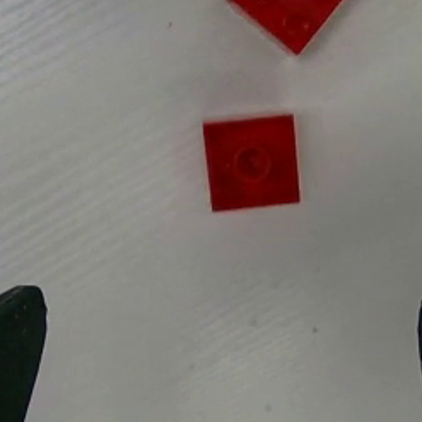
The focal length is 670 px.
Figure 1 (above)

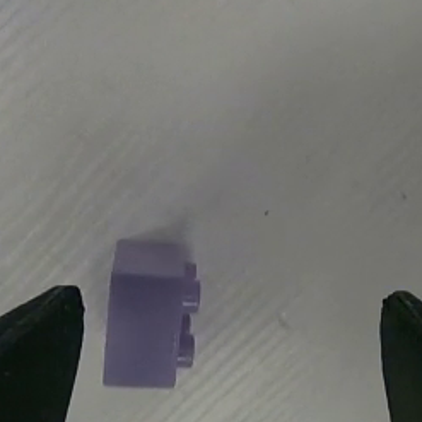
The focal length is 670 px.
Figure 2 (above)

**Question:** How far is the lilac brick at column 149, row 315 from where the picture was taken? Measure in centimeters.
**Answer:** 17.0

